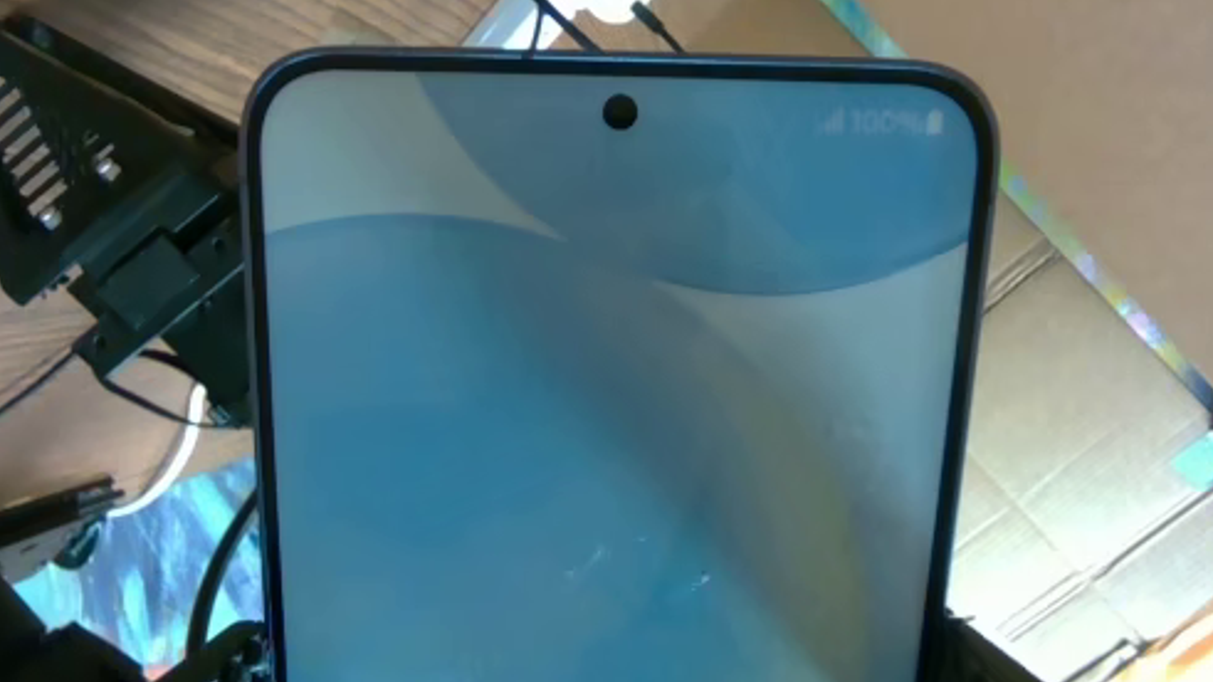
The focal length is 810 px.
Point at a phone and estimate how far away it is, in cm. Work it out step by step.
Pixel: (613, 270)
Endpoints: (258, 437), (964, 437)
Apparent span = 964 − 258 = 706 px
Physical span ≈ 7.4 cm
Depth = focal length × physical span ÷ apparent span = 810 × 7.4 ÷ 706 = 8.5 cm
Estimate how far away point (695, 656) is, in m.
0.089
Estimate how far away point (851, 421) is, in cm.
8.3
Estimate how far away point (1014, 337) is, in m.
0.890
